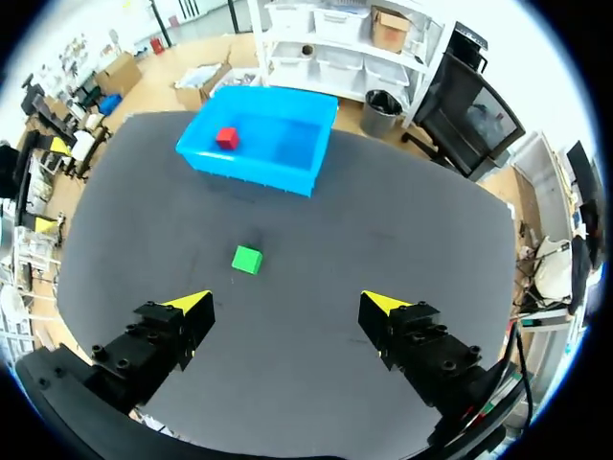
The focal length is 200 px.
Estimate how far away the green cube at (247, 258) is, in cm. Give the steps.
Physical span ≈ 3.1 cm
Endpoints: (243, 271), (251, 248)
Span in the image = √((251 − 243)² + (271 − 248)²) = 24 px
Depth = focal length × physical span / span in the image = 200 × 3.1 / 24 = 25.8 cm
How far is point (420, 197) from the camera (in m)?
0.300
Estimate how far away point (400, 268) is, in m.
0.267
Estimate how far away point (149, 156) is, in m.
0.344
